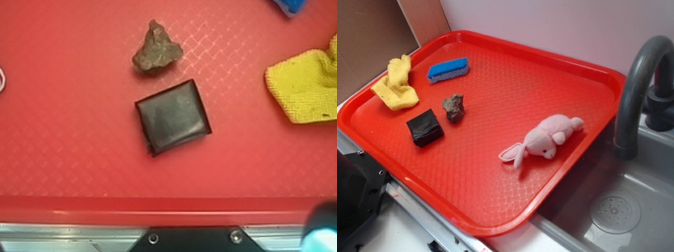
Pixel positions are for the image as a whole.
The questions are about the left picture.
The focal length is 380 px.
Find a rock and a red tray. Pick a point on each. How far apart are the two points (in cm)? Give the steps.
Rock: at (157, 47), depth ≈ 26.7 cm
Red tray: at (101, 158), depth ≈ 28.5 cm
Difference across the image ≈ 9.1 cm
Depth difference = 28.5 - 26.7 = 1.8 cm
Straight-line distance = √(difference across the image² + depth difference²) = √(9.1² + 1.8²) = 9.3 cm
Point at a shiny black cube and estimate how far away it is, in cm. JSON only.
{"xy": [173, 117], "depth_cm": 27.3}
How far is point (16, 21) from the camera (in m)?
0.29
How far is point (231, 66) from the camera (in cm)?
29.4
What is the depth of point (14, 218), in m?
0.27
